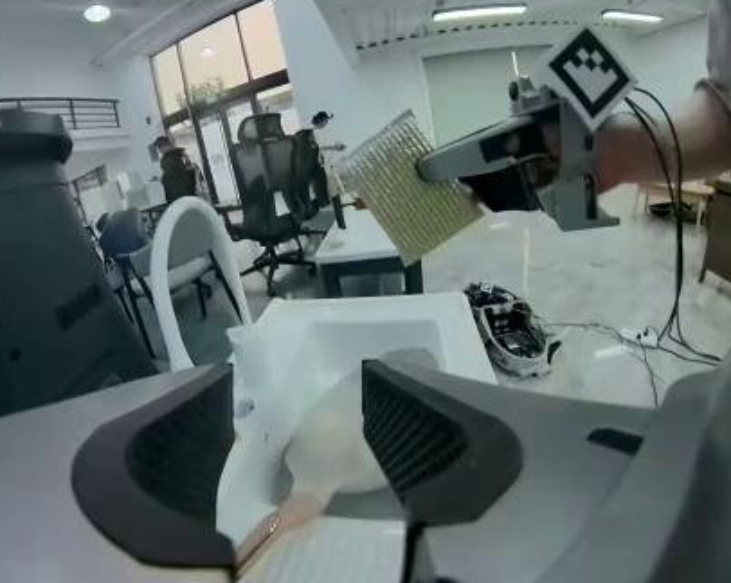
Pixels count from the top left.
Give me the depth of the surface at (440, 71).
Answer:
4.01 meters
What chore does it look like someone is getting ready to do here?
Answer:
Washing something at a sink
Can you tell how far the surface at (476, 87) is from the camera?
Answer:
4.18 meters
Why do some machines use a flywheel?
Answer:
A flywheel stores rotational energy, which helps keep the machine's speed steady.
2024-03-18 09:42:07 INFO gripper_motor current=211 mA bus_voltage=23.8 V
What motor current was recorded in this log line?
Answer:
The recorded motor current was 211 mA.
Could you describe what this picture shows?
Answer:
Gripper jaws in the foreground reach over a white sink with a curved white faucet, while another gripper strapped to a person's arm holds a yellowish textured square, with office chairs and tall windows behind.
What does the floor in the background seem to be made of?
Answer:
It looks like polished, pale stone or tile.
Work out whether the surface at (99, 134) or the surface at (397, 258) is the more distant one.
Answer:
the surface at (99, 134)
quick check: the surface at (213, 290) or the spot at (332, 457) closer to cam?
Answer:
the spot at (332, 457)
